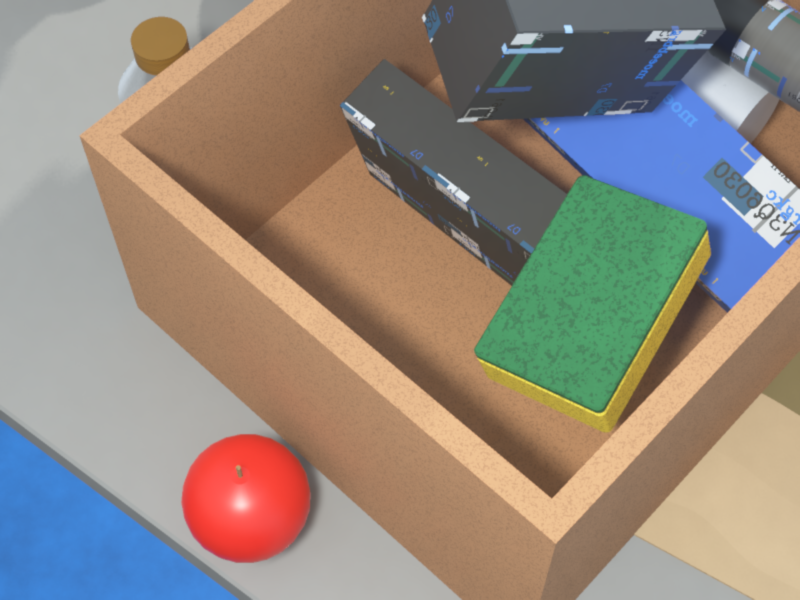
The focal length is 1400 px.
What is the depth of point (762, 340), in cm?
66.1
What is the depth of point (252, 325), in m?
0.68
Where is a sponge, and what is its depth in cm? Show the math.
Location: (594, 301)
Opposite edges: (536, 400), (649, 200)
Apparent size = √((649 - 536)² + (400 - 200)²) = 230 px
Actual size ≈ 11.4 cm
Depth = focal length × actual size / apparent size = 1400 × 11.4 / 230 = 69.4 cm
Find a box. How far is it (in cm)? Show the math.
Location: (565, 54)
Opposite edges: (436, 61), (697, 61)
Apparent size = 697 - 436 = 261 px
Actual size ≈ 13.1 cm
Depth = focal length × actual size / apparent size = 1400 × 13.1 / 261 = 70.3 cm
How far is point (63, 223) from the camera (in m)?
0.85
